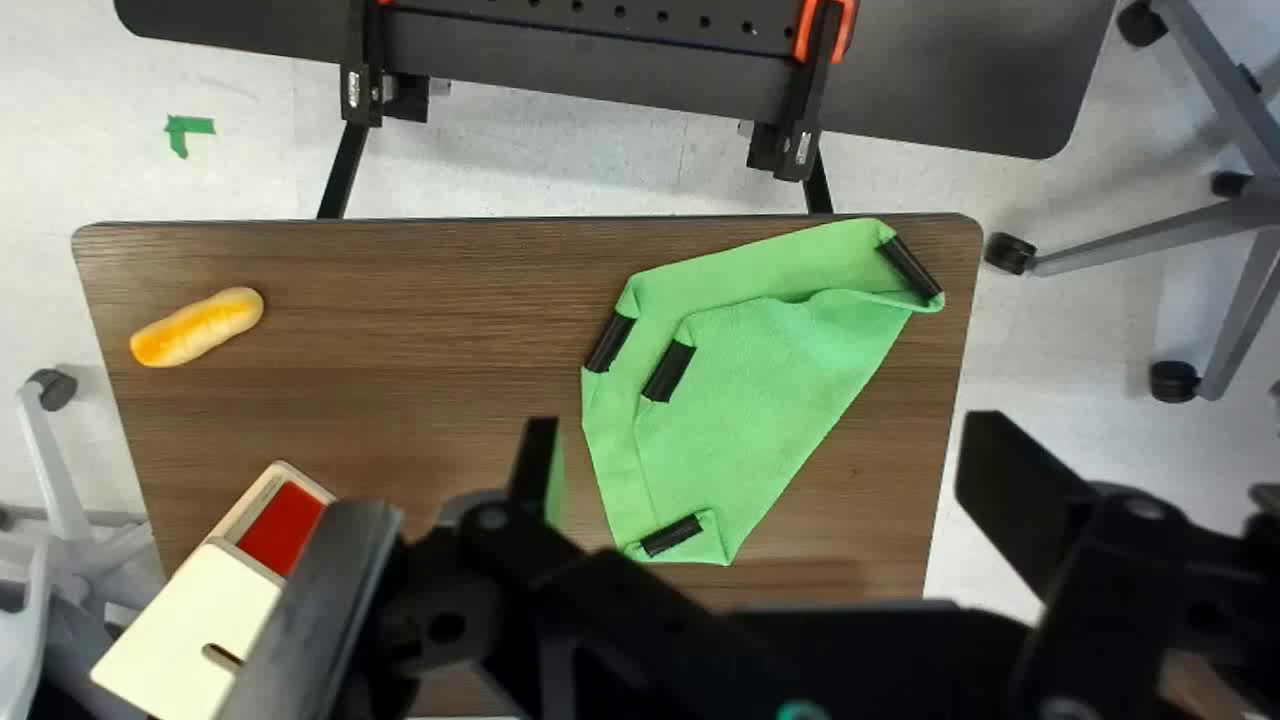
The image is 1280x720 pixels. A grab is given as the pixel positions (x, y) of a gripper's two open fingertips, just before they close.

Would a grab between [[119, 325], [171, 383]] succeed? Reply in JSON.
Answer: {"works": false, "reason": "slips"}

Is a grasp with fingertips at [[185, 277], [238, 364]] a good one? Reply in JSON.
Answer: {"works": true}

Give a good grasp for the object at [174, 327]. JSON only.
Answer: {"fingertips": [[183, 291], [229, 354]]}

